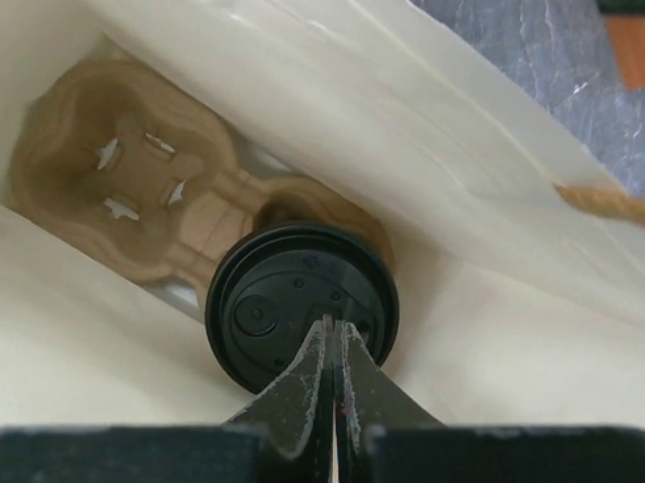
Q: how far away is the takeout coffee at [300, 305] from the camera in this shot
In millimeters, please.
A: ~222 mm.
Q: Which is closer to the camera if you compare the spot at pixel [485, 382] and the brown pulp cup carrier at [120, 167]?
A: The spot at pixel [485, 382].
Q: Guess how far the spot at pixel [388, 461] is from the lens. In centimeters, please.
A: ~3.3 cm.
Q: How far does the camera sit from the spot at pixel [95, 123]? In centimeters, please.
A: ~29.3 cm.
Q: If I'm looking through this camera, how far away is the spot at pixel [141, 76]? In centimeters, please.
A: ~27.6 cm.
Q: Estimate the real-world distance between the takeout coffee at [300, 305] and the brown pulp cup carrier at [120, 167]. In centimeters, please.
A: ~16.5 cm.
